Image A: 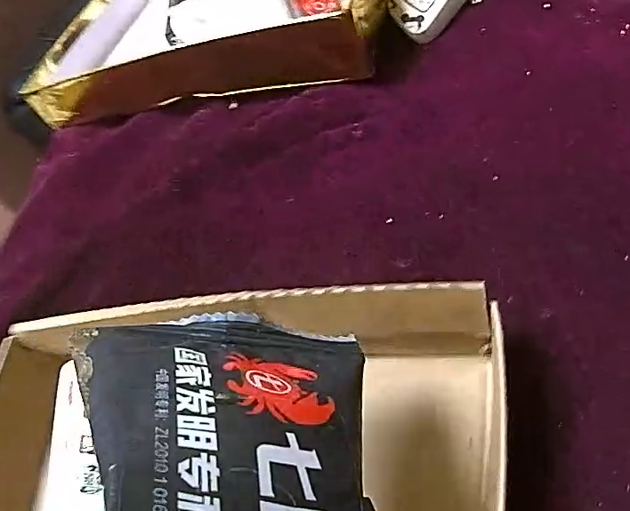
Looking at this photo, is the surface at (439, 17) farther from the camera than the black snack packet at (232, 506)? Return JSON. {"answer": true}
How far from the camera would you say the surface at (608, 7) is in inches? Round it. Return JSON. {"answer_in": 10}
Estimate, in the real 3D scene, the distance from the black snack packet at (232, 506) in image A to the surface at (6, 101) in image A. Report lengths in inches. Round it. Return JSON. {"answer_in": 51}
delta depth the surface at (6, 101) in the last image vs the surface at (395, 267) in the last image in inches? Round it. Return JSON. {"answer_in": 36}
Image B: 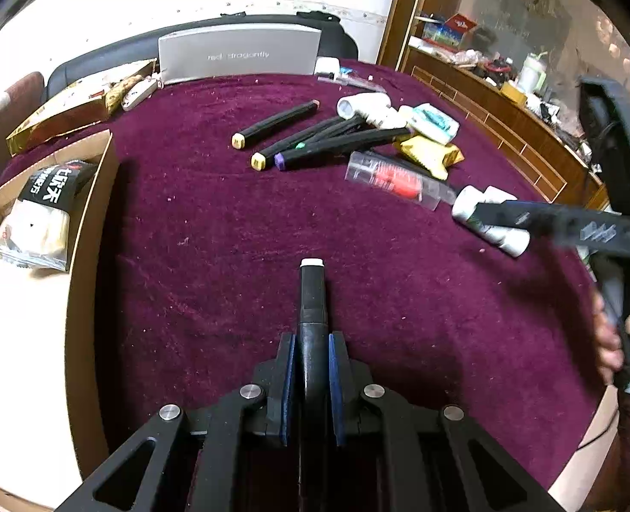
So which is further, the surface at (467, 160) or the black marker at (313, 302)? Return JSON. {"answer": "surface at (467, 160)"}
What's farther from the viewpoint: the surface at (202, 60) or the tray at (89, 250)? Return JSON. {"answer": "surface at (202, 60)"}
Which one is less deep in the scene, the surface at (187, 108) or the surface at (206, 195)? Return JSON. {"answer": "surface at (206, 195)"}
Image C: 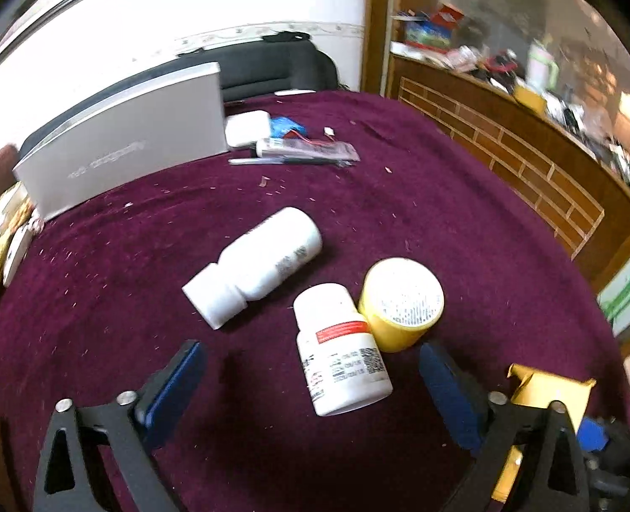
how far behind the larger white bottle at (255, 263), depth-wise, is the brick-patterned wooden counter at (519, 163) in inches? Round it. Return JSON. {"answer_in": 16}
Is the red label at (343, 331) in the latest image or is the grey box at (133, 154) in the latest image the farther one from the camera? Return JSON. {"answer": "grey box"}
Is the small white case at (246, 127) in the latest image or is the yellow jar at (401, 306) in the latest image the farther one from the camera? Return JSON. {"answer": "small white case"}
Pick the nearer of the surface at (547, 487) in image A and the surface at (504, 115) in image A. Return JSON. {"answer": "surface at (547, 487) in image A"}
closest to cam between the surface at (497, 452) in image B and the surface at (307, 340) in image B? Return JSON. {"answer": "surface at (497, 452) in image B"}
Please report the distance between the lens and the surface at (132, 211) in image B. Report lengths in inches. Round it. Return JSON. {"answer_in": 7}
